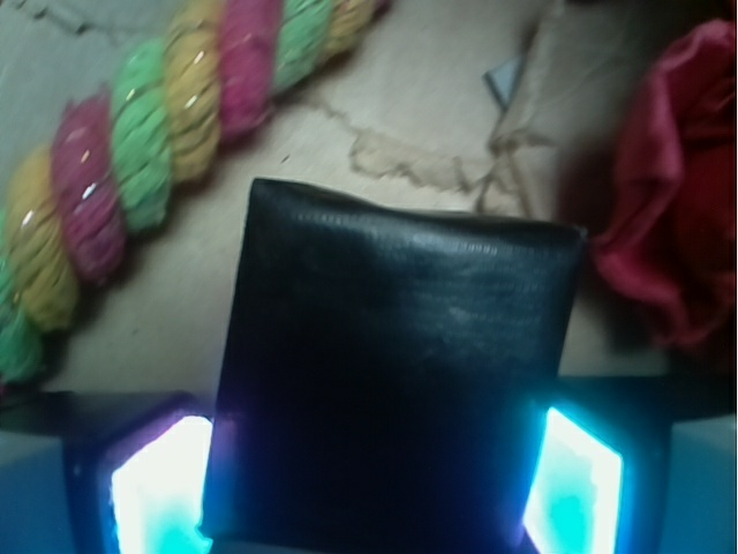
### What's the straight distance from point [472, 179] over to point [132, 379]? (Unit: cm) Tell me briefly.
The 3D distance between point [472, 179] and point [132, 379] comes to 6.7 centimeters.

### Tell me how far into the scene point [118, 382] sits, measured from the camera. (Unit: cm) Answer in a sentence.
Relative to the camera, point [118, 382] sits at a depth of 6.1 centimeters.

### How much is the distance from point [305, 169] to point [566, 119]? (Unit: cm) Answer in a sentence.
Point [566, 119] lies at a distance from point [305, 169] of about 4.8 centimeters.

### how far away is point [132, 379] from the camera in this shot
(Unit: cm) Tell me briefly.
Point [132, 379] lies at roughly 6.1 centimeters from the camera.

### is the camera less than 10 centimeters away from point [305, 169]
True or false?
True.

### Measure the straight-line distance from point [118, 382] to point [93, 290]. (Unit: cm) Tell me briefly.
As the crow flies, point [118, 382] to point [93, 290] is 1.6 centimeters.

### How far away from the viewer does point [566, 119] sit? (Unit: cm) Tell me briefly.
The image puts point [566, 119] at a depth of 6.6 centimeters.

